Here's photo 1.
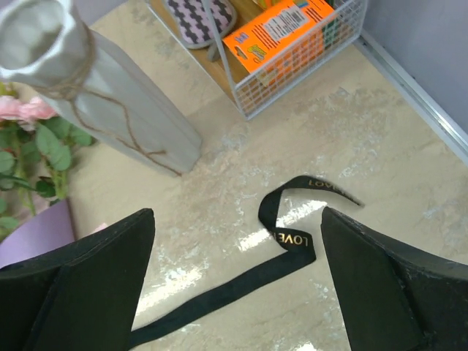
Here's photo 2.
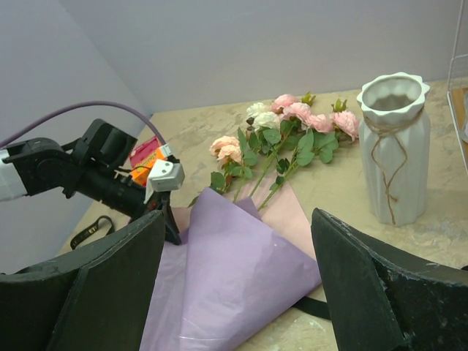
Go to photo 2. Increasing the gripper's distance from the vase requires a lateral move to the left.
